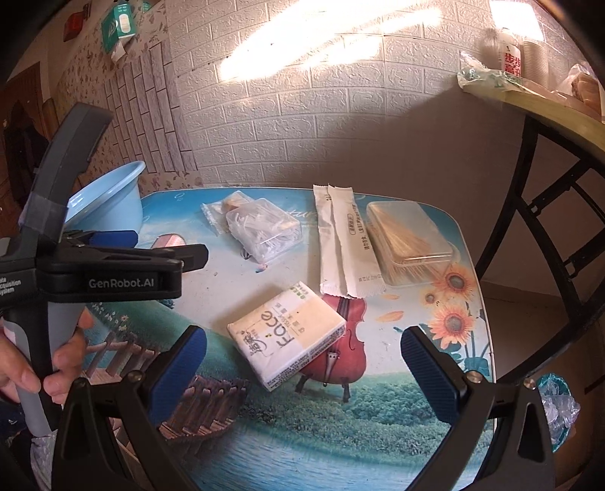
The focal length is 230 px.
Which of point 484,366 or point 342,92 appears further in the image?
point 342,92

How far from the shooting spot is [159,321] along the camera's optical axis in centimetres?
16.9

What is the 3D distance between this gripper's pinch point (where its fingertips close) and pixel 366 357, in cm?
5.1

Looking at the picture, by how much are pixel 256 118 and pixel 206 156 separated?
0.273m

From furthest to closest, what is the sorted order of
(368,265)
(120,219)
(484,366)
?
(120,219) > (368,265) > (484,366)

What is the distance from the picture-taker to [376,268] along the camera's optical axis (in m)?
0.189

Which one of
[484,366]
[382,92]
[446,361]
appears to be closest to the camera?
[446,361]

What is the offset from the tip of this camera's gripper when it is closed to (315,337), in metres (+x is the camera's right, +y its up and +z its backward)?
(0.006, -0.009, -0.002)

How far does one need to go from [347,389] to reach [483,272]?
2.298ft

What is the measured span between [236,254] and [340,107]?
0.523m

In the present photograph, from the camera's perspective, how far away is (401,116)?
47.7 centimetres

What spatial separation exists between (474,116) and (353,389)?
663 millimetres

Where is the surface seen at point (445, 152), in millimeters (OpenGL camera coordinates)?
(386, 290, -490)

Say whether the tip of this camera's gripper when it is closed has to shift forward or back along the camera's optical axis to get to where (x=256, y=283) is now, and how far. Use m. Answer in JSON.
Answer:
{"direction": "forward", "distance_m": 0.068}

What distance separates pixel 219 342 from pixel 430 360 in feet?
0.456

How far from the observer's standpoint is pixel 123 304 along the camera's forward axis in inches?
7.26

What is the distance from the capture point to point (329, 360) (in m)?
0.140

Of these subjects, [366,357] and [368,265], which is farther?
[368,265]

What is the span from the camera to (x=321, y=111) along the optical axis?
1.776 feet

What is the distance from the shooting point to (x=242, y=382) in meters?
0.131

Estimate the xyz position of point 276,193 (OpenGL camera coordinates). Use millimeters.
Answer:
(-39, 96, -325)

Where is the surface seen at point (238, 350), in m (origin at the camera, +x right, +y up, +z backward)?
(-0.046, -0.064, -0.149)

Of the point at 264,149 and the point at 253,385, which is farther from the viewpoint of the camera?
the point at 264,149

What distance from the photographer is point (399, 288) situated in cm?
18.0

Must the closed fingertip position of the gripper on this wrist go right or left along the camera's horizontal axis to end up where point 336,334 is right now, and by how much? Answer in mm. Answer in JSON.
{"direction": "right", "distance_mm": 20}

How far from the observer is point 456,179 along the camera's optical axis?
0.524 meters

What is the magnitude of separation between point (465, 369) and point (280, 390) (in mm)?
127
